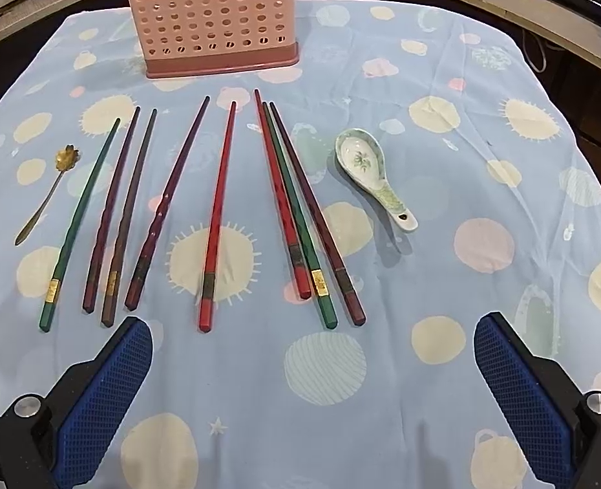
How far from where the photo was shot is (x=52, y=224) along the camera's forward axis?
0.970 ft

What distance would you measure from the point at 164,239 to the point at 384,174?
17.7 cm

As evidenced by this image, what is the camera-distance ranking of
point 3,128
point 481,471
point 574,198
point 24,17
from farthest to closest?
point 24,17
point 3,128
point 574,198
point 481,471

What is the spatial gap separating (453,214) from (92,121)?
0.370 meters

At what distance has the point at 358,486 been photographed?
185 mm

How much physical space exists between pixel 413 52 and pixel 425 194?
0.769 ft

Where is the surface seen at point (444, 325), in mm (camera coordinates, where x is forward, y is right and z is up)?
(238, 90, -52)

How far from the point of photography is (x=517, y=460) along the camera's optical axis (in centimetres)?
18.2

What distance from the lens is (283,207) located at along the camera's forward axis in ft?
0.978

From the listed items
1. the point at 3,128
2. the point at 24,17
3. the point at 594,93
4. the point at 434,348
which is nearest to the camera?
the point at 434,348

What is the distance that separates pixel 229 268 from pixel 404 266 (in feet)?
0.392

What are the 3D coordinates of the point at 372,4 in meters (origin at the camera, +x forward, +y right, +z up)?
(0.498, 0.103, 0.343)

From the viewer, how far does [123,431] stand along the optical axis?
0.661ft

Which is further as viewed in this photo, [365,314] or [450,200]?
[450,200]

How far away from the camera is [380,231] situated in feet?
0.938

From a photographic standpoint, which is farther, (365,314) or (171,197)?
(171,197)

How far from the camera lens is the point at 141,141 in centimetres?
35.6

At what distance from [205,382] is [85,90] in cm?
39.0

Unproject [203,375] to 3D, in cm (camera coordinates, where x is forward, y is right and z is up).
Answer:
(22.6, -5.8, -7.8)

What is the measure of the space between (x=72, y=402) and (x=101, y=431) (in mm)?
12

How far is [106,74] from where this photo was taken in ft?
1.439

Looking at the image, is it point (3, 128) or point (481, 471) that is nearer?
point (481, 471)

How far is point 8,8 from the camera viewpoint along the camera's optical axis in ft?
1.806
